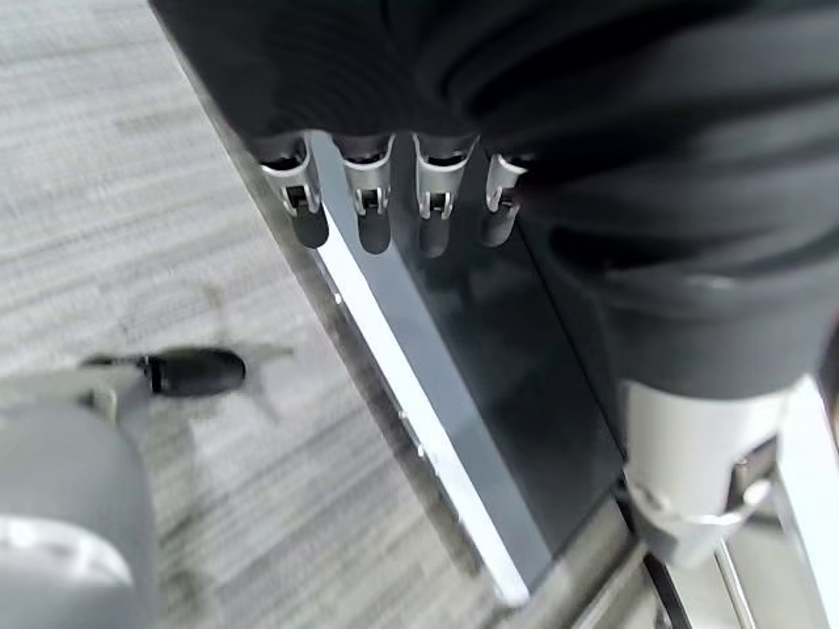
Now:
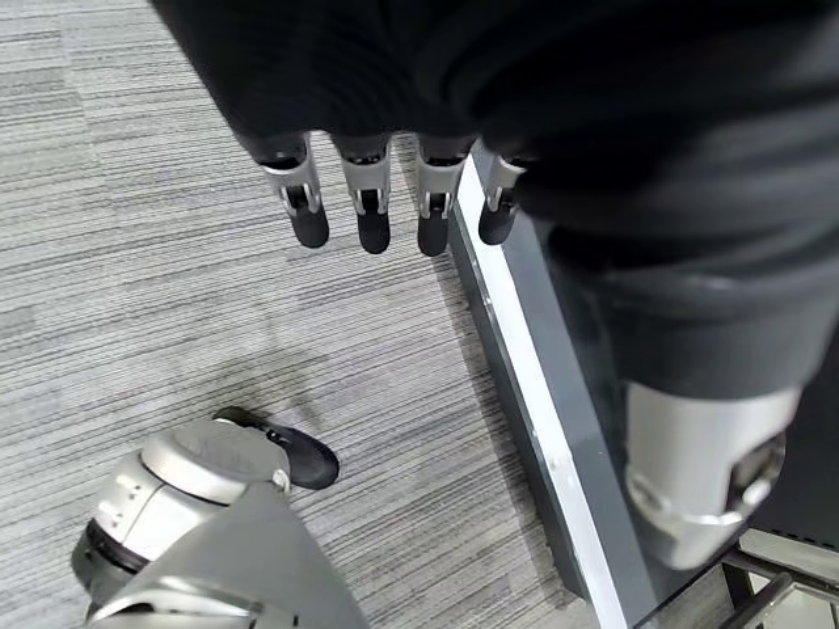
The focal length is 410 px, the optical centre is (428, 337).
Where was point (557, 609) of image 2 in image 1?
[471, 578]
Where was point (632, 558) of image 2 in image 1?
[524, 523]
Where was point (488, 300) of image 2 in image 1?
[341, 303]
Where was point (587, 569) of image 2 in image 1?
[483, 545]
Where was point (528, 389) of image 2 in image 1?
[399, 388]
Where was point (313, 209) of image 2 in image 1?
on the gripper
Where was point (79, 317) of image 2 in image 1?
out of view
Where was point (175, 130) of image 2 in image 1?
out of view
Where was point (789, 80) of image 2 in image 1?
on the gripper
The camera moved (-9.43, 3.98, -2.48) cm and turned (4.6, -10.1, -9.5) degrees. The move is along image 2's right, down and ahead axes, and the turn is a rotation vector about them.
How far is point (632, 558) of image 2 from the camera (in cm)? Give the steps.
Same point in image 1: (524, 523)
Lens distortion: small
Corrected for the turn = (524, 523) rotated by (-4.6, 10.1, 9.5) degrees = (571, 597)
Shift in x = 571 − 632 = -61 px
Pixels from centre = 571 − 428 = 143 px
Depth = (focal length × move right − pixels from centre × move ahead) ÷ shift = (410 × (-9.43) − 143 × (-2.48)) ÷ (-61) = (-3866.3 − (-354.64)) ÷ (-61) = -3511.66 ÷ (-61) = 57.6 cm
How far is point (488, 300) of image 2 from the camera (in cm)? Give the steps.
Same point in image 1: (341, 303)
Lens distortion: small
Corrected for the turn = (341, 303) rotated by (-4.6, 10.1, 9.5) degrees = (418, 329)
Shift in x = 418 − 488 = -70 px
Pixels from centre = 418 − 428 = -10 px
Depth = (focal length × move right − pixels from centre × move ahead) ÷ shift = (410 × (-9.43) − (-10) × (-2.48)) ÷ (-70) = (-3866.3 − 24.8) ÷ (-70) = -3891.1 ÷ (-70) = 55.6 cm
